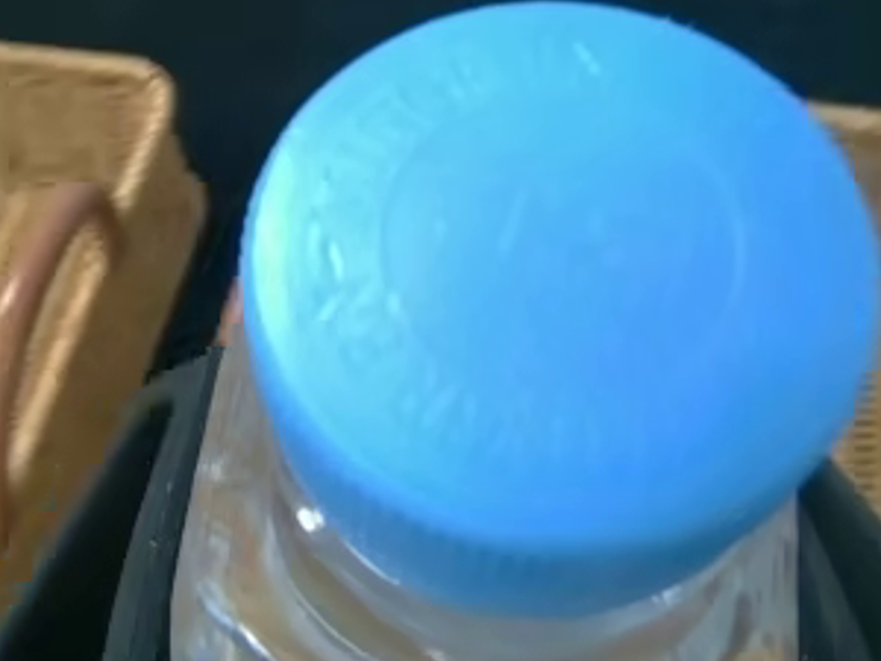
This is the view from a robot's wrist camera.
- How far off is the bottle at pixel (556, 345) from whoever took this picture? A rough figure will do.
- approx. 7 centimeters
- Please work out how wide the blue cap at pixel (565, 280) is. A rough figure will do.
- approx. 5 centimeters
